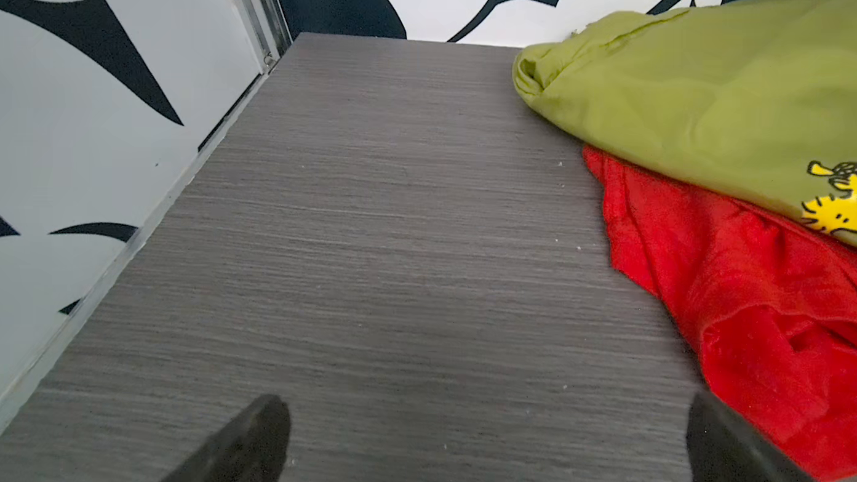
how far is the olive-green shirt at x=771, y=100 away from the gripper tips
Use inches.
roughly 10 in

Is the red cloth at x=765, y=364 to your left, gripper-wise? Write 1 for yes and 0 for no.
0

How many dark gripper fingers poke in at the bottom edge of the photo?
Two fingers

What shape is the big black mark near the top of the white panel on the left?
It is a curved spike that tapers to a sharp point.

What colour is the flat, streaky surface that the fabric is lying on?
The surface is grey.

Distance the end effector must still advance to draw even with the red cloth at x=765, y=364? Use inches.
roughly 3 in

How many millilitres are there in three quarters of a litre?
There are 750 millilitres in three quarters of a litre.

